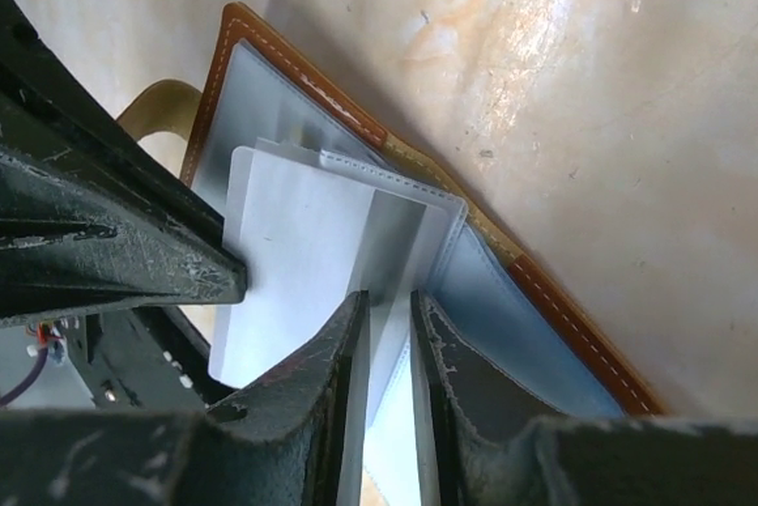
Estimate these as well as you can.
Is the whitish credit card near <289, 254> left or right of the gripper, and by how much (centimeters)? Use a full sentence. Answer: Relative to the jaws, the side-to-side position of the whitish credit card near <289, 254> is 2.6 centimetres left.
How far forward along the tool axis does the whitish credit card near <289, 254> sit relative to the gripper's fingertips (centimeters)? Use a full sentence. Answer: The gripper's remaining advance to be level with the whitish credit card near <289, 254> is 0.9 centimetres.
